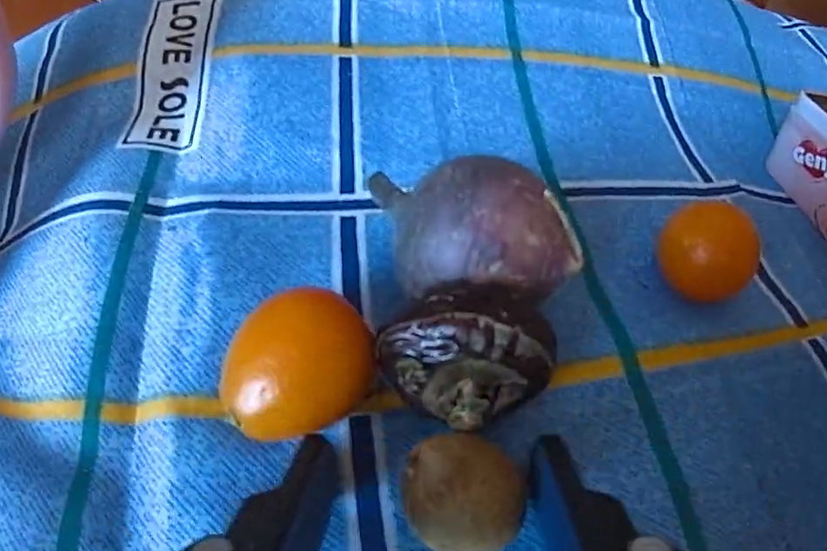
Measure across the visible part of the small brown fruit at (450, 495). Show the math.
Real size ≈ 2.5 cm
Edges: (402, 490), (525, 503)
Size in pixels = √((525 - 402)² + (503 - 490)²) = 124 px
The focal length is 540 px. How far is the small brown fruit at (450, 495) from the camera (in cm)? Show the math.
Distance from the camera = focal length · real size / size in pixels = 540 · 2.5 / 124 = 10.9 cm
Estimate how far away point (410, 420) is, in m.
0.135
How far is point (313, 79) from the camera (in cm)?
20.2
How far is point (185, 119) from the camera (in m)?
0.194
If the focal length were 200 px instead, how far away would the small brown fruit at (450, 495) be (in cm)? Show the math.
Distance from the camera = focal length · real size / size in pixels = 200 · 2.5 / 124 = 4.0 cm
